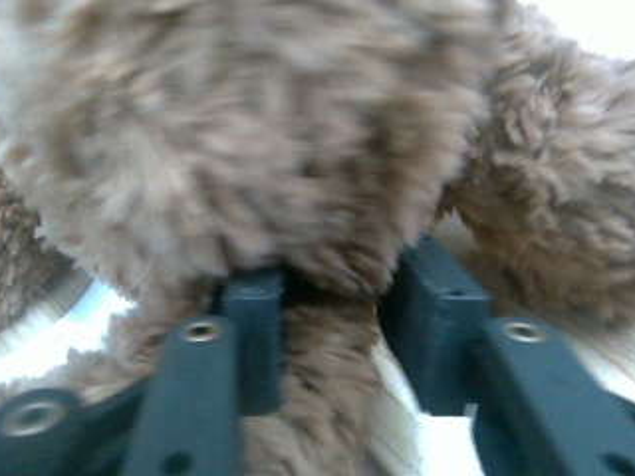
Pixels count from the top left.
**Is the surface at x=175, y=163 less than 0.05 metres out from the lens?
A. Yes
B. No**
B

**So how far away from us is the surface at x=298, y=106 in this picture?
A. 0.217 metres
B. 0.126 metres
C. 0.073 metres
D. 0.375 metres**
C

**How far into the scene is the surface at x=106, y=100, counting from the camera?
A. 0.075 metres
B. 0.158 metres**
A

